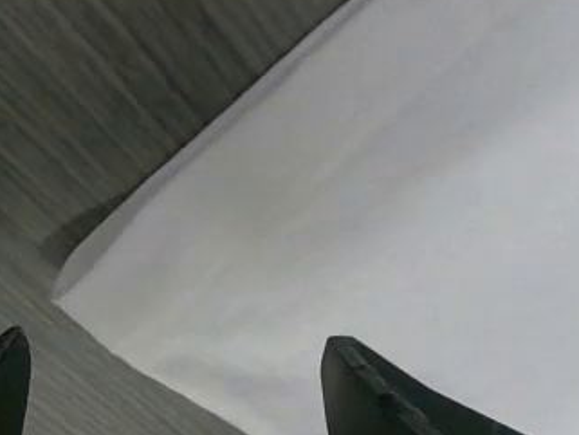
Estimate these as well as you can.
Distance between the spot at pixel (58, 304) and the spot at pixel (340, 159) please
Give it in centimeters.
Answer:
7.8 centimeters
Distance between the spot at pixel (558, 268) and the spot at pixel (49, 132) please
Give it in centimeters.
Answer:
14.3 centimeters
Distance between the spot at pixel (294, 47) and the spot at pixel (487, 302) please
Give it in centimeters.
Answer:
9.5 centimeters
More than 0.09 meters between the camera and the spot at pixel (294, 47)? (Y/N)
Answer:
Y
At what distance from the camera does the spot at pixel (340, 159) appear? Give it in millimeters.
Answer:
175 millimeters
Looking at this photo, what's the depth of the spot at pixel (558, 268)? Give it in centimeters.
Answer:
20.8 centimeters
